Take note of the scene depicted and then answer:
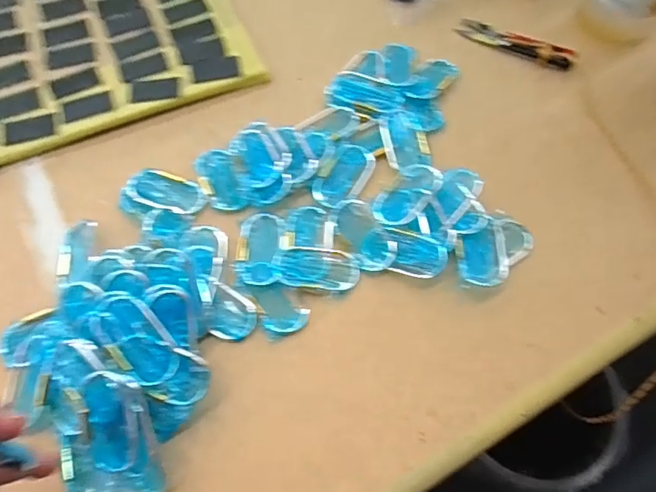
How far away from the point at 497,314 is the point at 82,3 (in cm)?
45.2

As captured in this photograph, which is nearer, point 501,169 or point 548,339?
point 548,339

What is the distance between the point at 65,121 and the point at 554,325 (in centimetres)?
40.3

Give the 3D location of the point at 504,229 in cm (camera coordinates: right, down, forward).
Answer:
(12.7, -1.2, 37.1)

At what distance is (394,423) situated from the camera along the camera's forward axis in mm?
319

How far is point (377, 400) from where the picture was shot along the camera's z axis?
32.6 centimetres

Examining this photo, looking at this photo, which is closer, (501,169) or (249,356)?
(249,356)

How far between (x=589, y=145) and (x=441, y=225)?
5.99 inches

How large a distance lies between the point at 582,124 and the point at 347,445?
0.316 metres

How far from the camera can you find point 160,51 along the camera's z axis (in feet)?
1.473

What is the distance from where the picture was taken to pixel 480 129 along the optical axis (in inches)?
16.84

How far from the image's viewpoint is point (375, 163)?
404mm

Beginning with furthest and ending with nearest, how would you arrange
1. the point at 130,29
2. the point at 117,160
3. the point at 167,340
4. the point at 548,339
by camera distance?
the point at 130,29
the point at 117,160
the point at 548,339
the point at 167,340

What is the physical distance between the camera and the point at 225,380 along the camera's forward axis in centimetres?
33.0

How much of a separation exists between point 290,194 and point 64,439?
0.220 metres

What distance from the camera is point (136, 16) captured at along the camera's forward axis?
0.470m

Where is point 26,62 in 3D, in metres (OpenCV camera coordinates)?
(-0.258, -0.158, 0.443)

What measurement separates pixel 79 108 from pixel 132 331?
21.7 centimetres

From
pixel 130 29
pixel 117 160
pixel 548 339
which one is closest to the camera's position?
pixel 548 339

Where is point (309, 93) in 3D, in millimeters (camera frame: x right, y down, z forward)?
(-16, -133, 451)

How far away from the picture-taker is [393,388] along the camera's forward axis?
0.332m

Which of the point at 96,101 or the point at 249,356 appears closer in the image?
the point at 249,356

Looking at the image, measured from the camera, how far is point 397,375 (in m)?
0.336
